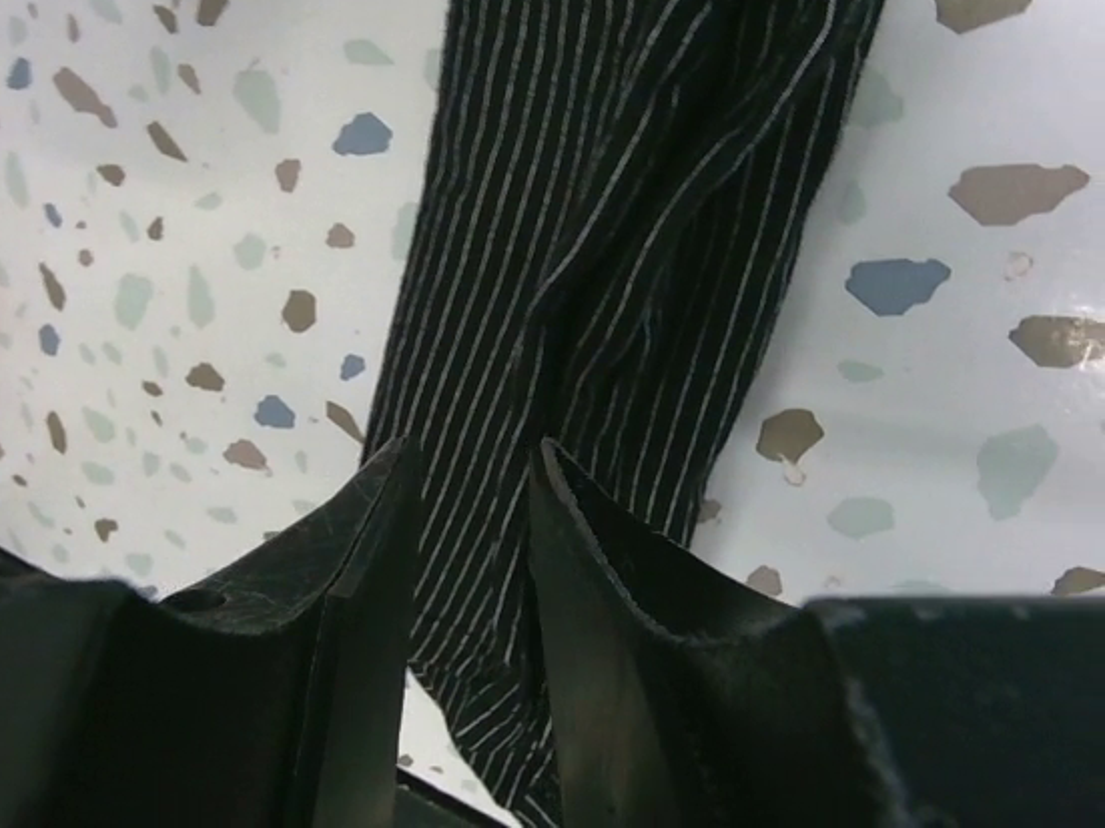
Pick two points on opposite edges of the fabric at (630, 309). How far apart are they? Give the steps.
Real span ≈ 8.9 cm
Opposite edges: (416, 234), (761, 356)
Apparent span = √((761 − 416)² + (356 − 234)²) = 366 px
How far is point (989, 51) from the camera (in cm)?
14.1
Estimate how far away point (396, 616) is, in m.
0.104
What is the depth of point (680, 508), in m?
0.188
